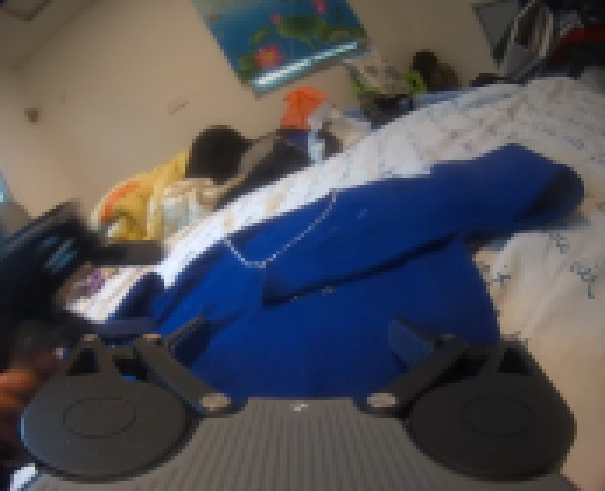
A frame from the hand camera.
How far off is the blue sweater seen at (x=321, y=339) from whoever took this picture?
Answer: Approximately 18 centimeters.
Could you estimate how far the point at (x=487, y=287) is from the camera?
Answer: Approximately 15 centimeters.
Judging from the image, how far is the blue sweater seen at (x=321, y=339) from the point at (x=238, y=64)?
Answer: Approximately 239 centimeters.
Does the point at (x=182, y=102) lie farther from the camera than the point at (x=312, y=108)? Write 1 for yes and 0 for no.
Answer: 1
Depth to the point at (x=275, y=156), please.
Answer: Approximately 79 centimeters.
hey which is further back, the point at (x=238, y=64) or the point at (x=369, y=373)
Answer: The point at (x=238, y=64).
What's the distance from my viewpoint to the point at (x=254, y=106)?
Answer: Approximately 204 centimeters.
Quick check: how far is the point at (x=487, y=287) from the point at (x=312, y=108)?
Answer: Approximately 147 centimeters.
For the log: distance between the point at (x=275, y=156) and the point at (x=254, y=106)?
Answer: Approximately 157 centimeters.
